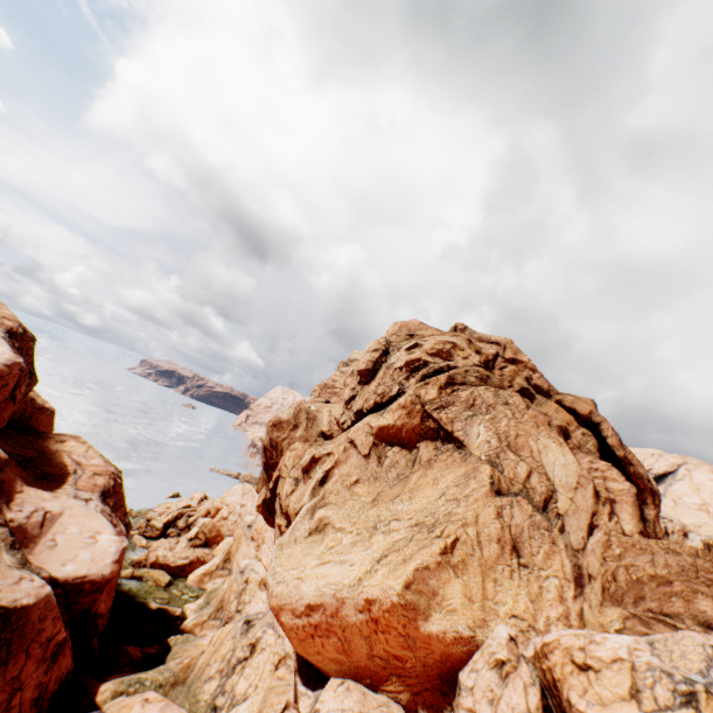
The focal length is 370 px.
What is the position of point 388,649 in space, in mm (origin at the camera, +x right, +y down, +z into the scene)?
(1604, 14684, 18499)

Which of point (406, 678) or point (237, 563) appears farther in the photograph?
point (237, 563)

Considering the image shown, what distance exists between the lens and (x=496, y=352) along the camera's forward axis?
3487cm

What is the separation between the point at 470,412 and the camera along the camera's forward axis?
89.8 feet

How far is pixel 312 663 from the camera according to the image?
67.5 ft

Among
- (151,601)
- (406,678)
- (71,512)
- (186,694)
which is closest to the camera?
(406,678)

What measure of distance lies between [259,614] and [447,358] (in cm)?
2246

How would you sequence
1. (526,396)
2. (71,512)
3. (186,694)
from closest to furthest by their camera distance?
1. (186,694)
2. (71,512)
3. (526,396)

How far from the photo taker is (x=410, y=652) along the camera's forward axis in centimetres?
1839

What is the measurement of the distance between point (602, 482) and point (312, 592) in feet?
73.2

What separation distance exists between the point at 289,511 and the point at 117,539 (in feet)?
38.2

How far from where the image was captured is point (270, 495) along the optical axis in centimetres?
3233

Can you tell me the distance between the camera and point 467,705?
1602 cm

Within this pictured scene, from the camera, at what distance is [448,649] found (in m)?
18.0

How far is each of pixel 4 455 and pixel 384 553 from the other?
24.9m

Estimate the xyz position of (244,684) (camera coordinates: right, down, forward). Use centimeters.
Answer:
(-594, 1760, 1991)

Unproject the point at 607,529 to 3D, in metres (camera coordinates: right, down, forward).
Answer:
(16.78, 11.63, 24.62)

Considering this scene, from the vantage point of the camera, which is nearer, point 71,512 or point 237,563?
point 71,512

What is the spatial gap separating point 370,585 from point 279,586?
496 centimetres

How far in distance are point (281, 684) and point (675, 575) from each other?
2171 cm

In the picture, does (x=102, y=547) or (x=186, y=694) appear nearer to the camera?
(x=186, y=694)

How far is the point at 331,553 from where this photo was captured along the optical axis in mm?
21121

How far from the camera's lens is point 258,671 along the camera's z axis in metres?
20.2
